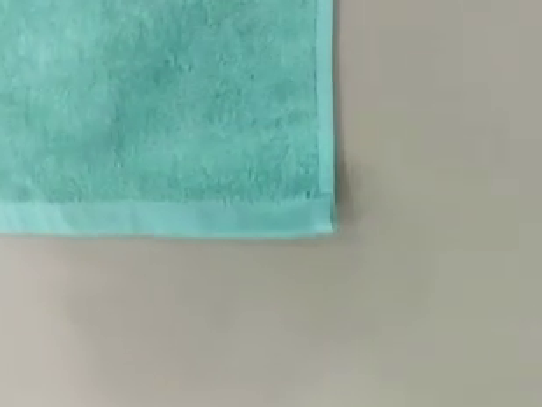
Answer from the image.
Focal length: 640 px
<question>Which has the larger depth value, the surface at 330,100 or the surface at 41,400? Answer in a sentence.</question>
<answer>Of the surface at 330,100 and the surface at 41,400, the one farther from the camera is the surface at 41,400.</answer>
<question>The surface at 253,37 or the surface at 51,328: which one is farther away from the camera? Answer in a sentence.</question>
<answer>Given the surface at 253,37 and the surface at 51,328, the farther one from the lens is the surface at 51,328.</answer>
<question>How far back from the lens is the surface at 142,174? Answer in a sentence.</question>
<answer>The z-distance from the camera to the surface at 142,174 is 32.9 cm.</answer>
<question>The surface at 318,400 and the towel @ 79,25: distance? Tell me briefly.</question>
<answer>Straight-line distance, the surface at 318,400 to the towel @ 79,25: 24.1 cm.</answer>
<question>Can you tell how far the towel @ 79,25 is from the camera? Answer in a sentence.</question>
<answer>In camera coordinates, the towel @ 79,25 has a depth of 31.5 cm.</answer>
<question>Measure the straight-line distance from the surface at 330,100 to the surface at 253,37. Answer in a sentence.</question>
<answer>A straight line from the surface at 330,100 to the surface at 253,37 would be 4.7 cm long.</answer>
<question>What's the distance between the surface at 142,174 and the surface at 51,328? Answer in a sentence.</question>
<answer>The real-world distance between the surface at 142,174 and the surface at 51,328 is approximately 12.2 cm.</answer>
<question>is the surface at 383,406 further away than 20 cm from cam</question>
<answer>Yes</answer>
